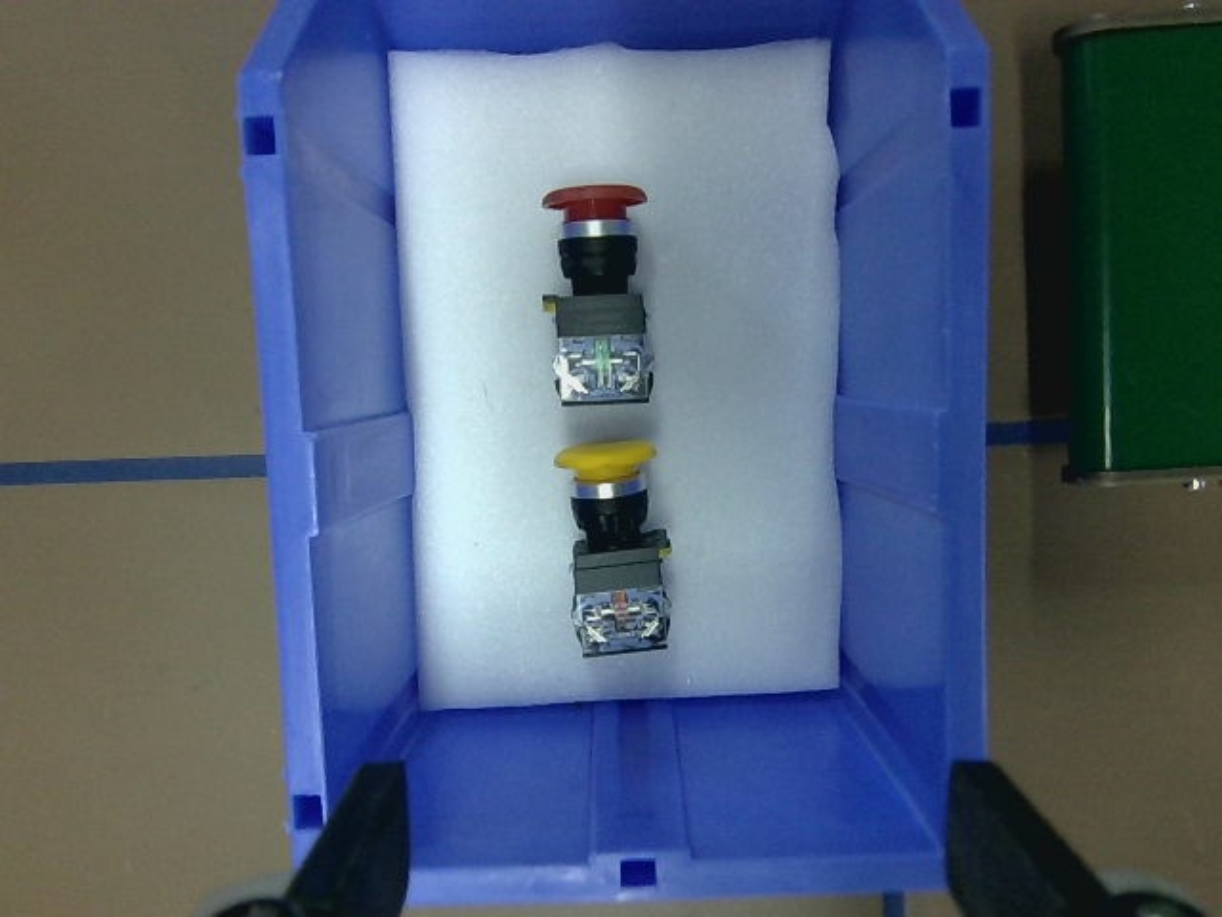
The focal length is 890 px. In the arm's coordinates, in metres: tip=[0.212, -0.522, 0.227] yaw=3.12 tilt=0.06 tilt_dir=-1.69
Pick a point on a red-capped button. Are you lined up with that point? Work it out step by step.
Red-capped button: at (583, 201)
Going straight down, the gripper lands at: (651, 592)
Gap right in the image ≈ -0.021 m
Gap up in the image ≈ 0.142 m
Image right, in the arm's axes = (cos(yaw), sin(yaw)) = (cos(3.12), sin(3.12)) = (-1.000, 0.022)
Image up, in the arm's axes = (-sin(yaw), cos(yaw)) = (-0.022, -1.000)
Move = gap right · image right + gap up · image up = -0.021 · (-1.000, 0.022) + 0.142 · (-0.022, -1.000) = (0.018, -0.142) m
Target = tip + move = (0.212, -0.522) + (0.018, -0.142) = (0.230, -0.664) m
Distance to move = √(0.018² + (-0.142)²) = 0.143 m
Lined up (within 0.02 m)? 0.143 ≥ 0.02, so no
